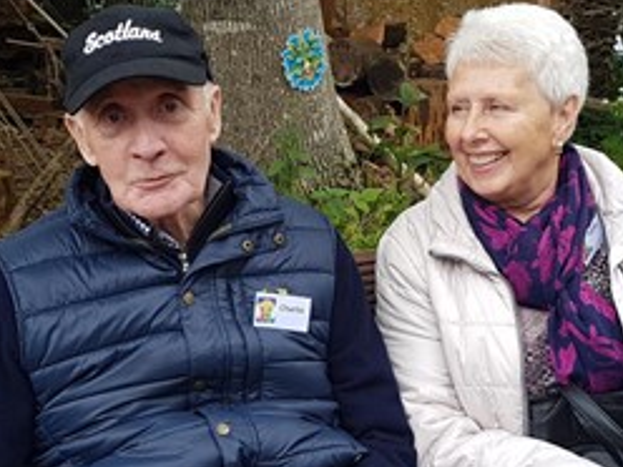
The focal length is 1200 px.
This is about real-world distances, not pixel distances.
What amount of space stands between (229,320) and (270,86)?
98.6 inches

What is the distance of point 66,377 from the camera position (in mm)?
2046

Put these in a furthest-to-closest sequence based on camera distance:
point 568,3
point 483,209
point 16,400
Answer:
point 568,3 → point 483,209 → point 16,400

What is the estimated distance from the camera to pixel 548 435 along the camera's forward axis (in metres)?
2.23

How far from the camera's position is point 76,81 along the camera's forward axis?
2056mm

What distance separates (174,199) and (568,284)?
77cm

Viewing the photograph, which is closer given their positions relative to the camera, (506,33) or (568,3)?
(506,33)

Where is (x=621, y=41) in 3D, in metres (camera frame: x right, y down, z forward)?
(3.05, -1.89, 11.57)

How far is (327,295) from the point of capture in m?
2.19

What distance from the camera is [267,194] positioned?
2.21m

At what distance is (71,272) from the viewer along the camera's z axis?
2060 millimetres

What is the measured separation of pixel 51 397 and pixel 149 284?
0.81 feet

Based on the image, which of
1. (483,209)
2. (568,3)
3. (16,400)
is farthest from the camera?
(568,3)

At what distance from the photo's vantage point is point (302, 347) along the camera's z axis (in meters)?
2.17

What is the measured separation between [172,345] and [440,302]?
53 centimetres

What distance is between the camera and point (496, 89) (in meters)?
2.30

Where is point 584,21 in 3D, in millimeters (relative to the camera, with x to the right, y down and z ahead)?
(2359, -1837, 10206)

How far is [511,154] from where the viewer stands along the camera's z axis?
2.31 m

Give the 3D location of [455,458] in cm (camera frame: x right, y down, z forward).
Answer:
(26, 41, 219)

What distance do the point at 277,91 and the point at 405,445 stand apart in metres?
2.51

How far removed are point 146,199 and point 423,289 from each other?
57cm

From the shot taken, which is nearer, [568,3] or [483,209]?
[483,209]
